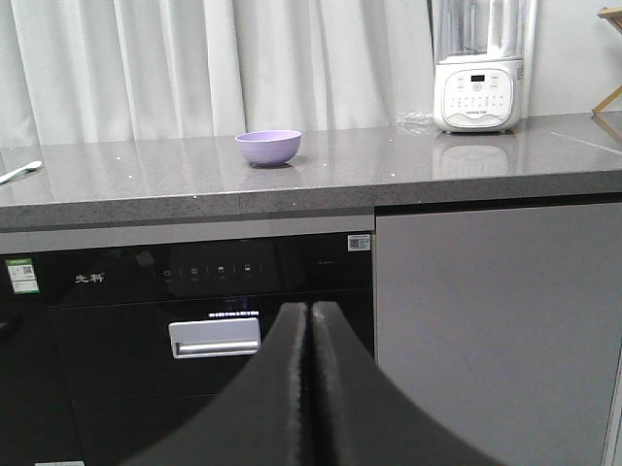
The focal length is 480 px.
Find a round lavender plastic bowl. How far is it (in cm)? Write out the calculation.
Location: (270, 148)
Opposite edges: (239, 148), (298, 148)
Apparent span = 298 − 239 = 59 px
Actual span ≈ 11.4 cm
Distance = focal length × actual span / apparent span = 480 × 11.4 / 59 = 92.7 cm
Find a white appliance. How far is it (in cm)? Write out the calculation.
Location: (476, 83)
Opposite edges: (437, 65), (523, 66)
Apparent span = √((523 − 437)² + (66 − 65)²) = 86 px
Actual span ≈ 19.1 cm
Distance = focal length × actual span / apparent span = 480 × 19.1 / 86 = 106.6 cm
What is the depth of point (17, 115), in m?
1.379
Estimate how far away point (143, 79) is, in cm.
134.9
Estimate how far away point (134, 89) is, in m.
1.348
